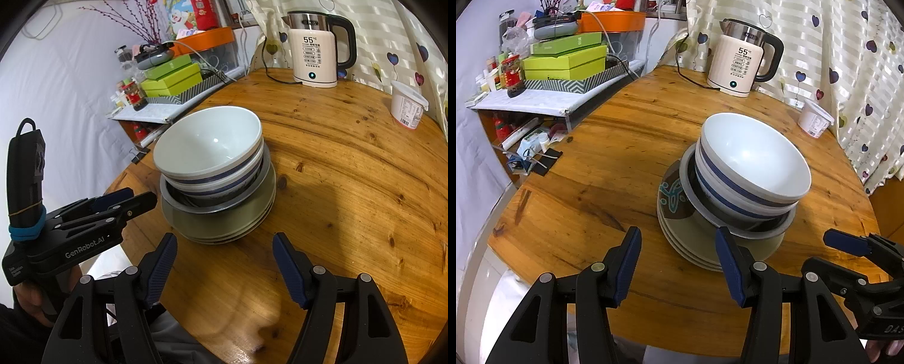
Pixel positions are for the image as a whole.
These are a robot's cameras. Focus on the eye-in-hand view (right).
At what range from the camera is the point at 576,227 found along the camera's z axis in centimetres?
17.4

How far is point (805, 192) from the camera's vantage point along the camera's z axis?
119mm

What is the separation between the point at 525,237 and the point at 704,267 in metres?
0.20

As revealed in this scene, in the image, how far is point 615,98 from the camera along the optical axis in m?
0.36

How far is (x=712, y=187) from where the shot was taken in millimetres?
136

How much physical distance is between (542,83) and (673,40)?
1.457 feet

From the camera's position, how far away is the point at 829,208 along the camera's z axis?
0.862 feet

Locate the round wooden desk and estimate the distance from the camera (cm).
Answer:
(607,175), 22.6 cm

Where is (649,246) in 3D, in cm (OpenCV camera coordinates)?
(-3.1, 6.6, 17.8)

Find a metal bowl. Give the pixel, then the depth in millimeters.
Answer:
(752, 226), 154 millimeters

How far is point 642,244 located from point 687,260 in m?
0.05

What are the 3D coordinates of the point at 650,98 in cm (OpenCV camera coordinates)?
(-6.7, -19.0, 38.2)

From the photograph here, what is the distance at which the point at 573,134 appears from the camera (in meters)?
0.27

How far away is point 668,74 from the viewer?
0.52 meters

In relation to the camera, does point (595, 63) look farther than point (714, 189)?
Yes

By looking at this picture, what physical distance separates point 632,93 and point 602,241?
34.5cm

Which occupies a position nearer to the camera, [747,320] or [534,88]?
[747,320]

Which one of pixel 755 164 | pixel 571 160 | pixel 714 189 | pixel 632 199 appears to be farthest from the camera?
pixel 571 160

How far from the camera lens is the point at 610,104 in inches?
13.51
